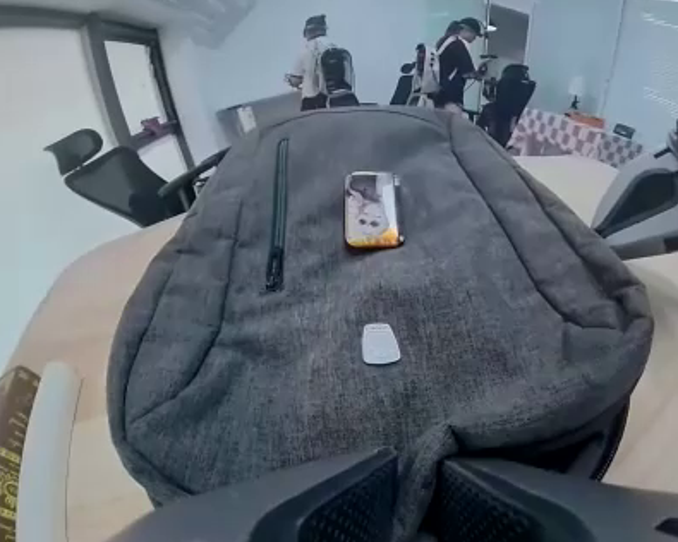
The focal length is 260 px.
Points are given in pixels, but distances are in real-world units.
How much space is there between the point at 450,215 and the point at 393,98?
3.405 m

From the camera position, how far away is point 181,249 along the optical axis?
205 millimetres

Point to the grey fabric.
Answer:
[414,462]

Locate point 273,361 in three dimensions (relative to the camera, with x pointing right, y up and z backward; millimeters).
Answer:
(-37, -48, -138)

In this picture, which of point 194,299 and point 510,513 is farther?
point 194,299

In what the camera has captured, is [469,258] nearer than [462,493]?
No

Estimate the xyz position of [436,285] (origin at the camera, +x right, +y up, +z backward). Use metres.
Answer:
(0.053, -0.007, -0.135)

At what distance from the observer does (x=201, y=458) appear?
0.112m

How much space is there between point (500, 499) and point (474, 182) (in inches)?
8.87

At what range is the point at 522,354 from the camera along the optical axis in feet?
0.315

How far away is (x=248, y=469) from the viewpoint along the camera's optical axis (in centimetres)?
10.5

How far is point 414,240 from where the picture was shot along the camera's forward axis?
0.173 m

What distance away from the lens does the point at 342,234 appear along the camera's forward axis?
7.37 inches

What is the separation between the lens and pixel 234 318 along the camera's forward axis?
0.163 metres

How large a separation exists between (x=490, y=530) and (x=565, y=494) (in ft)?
0.088

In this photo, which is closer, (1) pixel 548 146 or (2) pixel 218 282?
(2) pixel 218 282

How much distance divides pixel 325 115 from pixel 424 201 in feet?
0.505

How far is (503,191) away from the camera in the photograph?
178 millimetres
